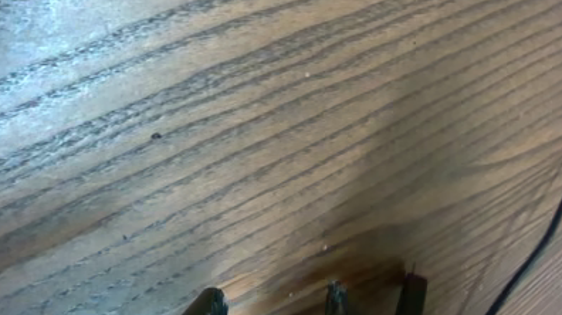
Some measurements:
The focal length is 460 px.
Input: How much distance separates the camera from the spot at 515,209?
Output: 240 mm
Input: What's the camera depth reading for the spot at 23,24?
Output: 94 mm
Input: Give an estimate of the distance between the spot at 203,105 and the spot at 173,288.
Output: 50 mm
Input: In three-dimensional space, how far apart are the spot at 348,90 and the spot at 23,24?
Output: 96 mm
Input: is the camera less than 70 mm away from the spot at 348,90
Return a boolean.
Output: false
